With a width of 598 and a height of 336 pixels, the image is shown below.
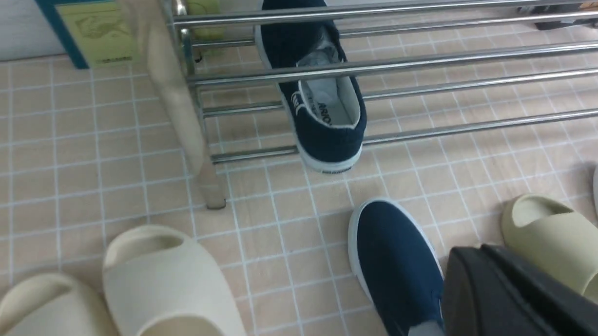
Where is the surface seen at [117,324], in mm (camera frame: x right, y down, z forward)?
(-166, 144, 407)

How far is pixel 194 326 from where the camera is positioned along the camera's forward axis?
0.440 metres

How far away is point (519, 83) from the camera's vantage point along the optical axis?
60.0cm

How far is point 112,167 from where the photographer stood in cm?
53.0

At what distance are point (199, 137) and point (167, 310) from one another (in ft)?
0.517

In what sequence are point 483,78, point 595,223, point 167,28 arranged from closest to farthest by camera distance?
point 167,28 < point 595,223 < point 483,78

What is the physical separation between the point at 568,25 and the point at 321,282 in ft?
1.860

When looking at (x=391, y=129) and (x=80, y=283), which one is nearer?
(x=80, y=283)

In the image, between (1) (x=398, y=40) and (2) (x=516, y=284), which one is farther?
(1) (x=398, y=40)

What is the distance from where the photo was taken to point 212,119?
0.570 m

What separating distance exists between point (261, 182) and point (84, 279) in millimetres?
219

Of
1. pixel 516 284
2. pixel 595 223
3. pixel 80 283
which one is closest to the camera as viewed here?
pixel 516 284

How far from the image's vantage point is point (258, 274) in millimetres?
496

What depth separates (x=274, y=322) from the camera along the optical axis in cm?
47.7

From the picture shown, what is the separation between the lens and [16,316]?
1.431 feet

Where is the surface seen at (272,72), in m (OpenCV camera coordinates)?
(-0.022, -0.081, 0.377)

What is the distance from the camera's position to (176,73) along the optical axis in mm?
292

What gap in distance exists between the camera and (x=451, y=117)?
1.994 ft

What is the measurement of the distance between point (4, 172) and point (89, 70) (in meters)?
0.162

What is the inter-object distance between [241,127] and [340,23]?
0.204 metres

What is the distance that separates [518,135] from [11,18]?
66.1cm

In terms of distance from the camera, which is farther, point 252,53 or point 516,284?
point 252,53

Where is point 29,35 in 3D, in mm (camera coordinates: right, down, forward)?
(-335, -165, 557)
